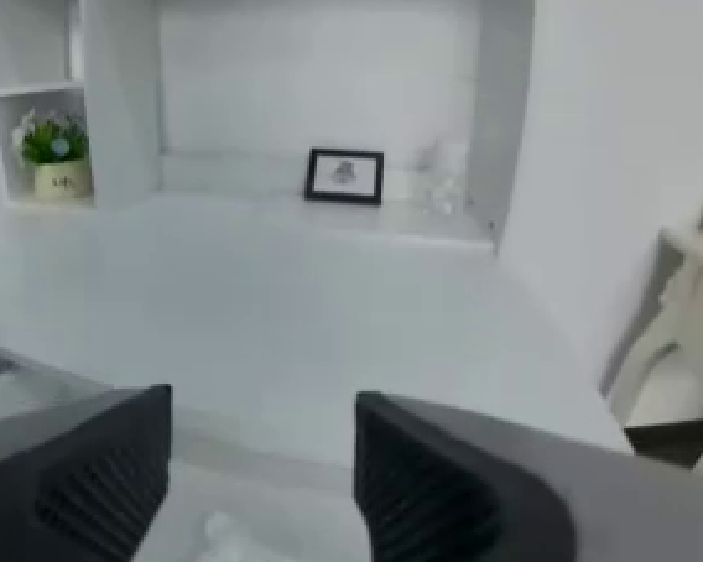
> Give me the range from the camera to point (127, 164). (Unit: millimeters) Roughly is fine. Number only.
627
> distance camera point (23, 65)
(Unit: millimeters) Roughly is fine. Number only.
505
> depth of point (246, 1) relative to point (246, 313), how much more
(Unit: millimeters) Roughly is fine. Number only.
199
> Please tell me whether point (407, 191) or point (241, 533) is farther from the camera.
point (407, 191)
